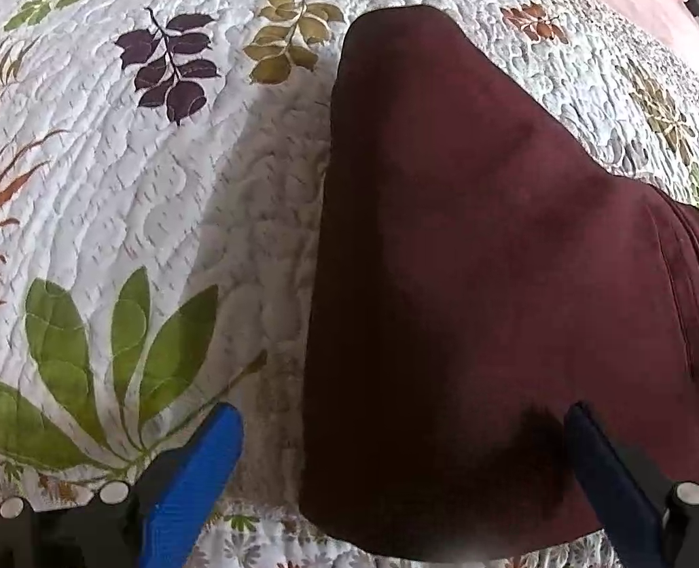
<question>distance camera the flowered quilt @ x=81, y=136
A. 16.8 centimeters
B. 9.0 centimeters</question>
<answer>A</answer>
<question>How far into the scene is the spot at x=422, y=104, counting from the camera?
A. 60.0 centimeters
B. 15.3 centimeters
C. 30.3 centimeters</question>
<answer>B</answer>
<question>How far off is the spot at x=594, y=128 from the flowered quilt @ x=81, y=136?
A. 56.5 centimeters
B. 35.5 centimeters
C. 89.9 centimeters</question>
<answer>B</answer>
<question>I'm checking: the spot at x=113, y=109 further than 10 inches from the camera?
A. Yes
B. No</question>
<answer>B</answer>
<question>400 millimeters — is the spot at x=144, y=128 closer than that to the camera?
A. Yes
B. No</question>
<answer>A</answer>
